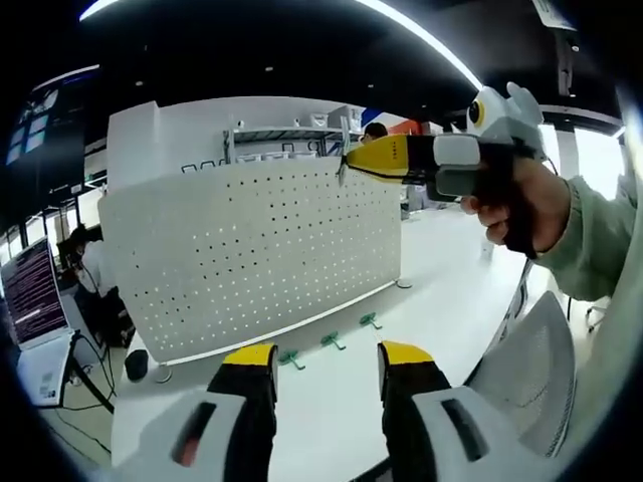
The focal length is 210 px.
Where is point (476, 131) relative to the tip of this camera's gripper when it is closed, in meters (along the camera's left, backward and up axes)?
(-0.140, -0.011, 0.154)

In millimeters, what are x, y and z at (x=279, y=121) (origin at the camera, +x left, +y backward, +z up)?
(654, -2658, 1802)

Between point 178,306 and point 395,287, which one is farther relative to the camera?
point 395,287

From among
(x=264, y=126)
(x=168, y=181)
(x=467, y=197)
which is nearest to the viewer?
(x=467, y=197)

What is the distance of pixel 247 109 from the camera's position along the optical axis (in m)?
2.381

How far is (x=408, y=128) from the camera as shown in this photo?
408.2 centimetres

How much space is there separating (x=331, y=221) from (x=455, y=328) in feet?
1.219

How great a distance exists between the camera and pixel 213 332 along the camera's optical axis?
14.44 inches

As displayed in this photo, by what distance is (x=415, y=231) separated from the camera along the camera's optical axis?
1.196 metres

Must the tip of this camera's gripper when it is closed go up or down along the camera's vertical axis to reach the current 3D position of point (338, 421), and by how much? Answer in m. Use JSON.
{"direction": "down", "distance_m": 0.203}

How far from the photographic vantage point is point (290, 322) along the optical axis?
1.514 ft

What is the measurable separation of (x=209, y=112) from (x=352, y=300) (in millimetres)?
2945

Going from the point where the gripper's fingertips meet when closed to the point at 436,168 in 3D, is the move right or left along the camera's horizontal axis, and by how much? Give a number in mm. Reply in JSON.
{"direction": "right", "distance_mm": 77}

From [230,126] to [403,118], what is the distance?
392.9cm

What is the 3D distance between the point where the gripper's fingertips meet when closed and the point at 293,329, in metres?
0.370

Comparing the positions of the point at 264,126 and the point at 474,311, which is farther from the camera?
the point at 264,126

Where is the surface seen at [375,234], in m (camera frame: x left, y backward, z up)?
(-0.131, -0.545, 0.029)

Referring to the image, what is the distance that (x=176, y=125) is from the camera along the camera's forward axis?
1.914 metres

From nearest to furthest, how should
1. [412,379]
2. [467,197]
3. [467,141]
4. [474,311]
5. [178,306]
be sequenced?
1. [412,379]
2. [467,141]
3. [467,197]
4. [178,306]
5. [474,311]

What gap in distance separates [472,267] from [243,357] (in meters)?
0.798

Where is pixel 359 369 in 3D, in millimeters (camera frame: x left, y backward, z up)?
(-61, -329, -219)

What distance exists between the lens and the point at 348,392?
0.282m

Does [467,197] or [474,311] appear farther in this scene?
[474,311]

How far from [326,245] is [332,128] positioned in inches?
109.65

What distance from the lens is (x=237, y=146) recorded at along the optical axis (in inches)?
95.21

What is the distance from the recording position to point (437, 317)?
43.0 centimetres

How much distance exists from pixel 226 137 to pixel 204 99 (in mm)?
727
